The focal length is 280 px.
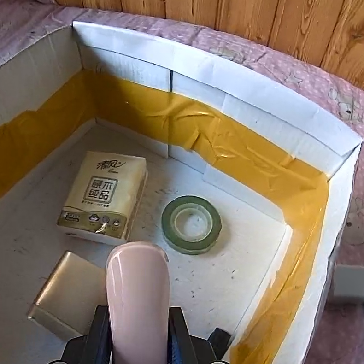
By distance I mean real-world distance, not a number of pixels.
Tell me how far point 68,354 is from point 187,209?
0.550ft

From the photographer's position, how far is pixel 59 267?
16.0cm

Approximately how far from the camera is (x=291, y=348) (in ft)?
0.307

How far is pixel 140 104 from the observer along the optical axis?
228mm

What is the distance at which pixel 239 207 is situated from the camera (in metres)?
0.242

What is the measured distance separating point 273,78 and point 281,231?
0.235 meters

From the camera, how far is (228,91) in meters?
0.174

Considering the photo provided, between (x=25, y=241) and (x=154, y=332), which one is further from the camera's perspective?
(x=25, y=241)

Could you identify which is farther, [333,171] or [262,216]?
[262,216]

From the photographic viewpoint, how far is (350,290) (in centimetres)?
19.3

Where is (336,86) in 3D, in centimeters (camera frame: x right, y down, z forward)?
(23.6, -15.4, 36.9)

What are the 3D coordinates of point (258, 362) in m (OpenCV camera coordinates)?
(0.041, 0.084, 0.114)

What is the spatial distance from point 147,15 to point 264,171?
16.19 inches

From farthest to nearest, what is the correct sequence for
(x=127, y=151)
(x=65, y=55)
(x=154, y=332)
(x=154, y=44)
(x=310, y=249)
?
(x=127, y=151), (x=65, y=55), (x=154, y=44), (x=310, y=249), (x=154, y=332)

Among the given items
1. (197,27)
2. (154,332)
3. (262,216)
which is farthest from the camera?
(197,27)

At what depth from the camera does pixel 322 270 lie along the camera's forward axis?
0.364 ft

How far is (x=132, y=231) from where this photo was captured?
224mm

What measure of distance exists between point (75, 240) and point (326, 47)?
0.444 m

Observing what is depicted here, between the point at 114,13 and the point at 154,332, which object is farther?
the point at 114,13

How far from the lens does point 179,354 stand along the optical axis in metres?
0.079

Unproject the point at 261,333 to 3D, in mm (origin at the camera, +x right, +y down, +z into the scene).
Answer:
(48, 82, 141)

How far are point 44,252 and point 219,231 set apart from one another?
0.144 m

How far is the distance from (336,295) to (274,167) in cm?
11.3
